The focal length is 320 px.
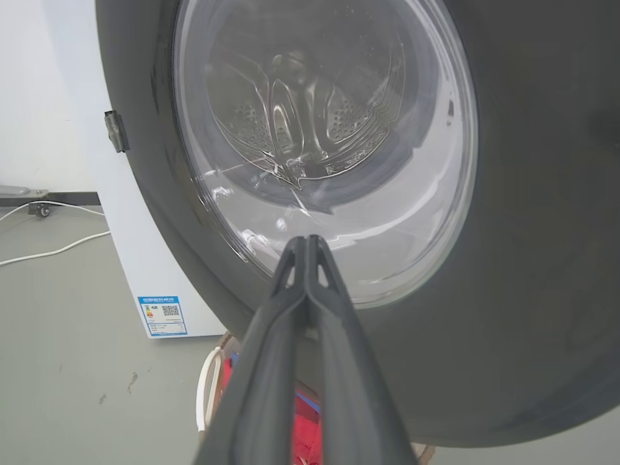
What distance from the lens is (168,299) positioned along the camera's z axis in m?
0.568

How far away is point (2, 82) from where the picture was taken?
82.7 centimetres

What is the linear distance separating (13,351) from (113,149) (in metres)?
0.527

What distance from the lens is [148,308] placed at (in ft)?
1.891

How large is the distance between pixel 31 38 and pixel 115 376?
85.5 centimetres

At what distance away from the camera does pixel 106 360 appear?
0.618m

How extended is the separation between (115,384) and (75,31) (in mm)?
556

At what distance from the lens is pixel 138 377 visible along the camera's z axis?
59.0cm

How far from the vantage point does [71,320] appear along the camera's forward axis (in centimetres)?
69.4

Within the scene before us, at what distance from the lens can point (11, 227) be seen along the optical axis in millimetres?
962

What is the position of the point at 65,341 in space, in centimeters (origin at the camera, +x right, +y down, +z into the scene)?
(-49.5, 22.2, 64.8)

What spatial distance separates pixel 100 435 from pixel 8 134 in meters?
0.914

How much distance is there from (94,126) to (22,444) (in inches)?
20.02

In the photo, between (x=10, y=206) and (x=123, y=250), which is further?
(x=10, y=206)

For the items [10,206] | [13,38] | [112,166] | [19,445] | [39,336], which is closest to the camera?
[112,166]

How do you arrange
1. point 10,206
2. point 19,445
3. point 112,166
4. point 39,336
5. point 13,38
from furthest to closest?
point 10,206 > point 13,38 > point 39,336 > point 19,445 > point 112,166

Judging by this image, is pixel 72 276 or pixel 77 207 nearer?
pixel 72 276

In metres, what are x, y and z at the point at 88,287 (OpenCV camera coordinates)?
(-0.536, 0.132, 0.775)

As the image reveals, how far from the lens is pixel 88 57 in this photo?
1.131ft

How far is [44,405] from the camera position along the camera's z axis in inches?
21.42

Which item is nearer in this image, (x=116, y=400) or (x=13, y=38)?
(x=116, y=400)

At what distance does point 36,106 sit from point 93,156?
724 mm

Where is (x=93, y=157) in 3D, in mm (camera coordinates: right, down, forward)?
(-281, -97, 412)
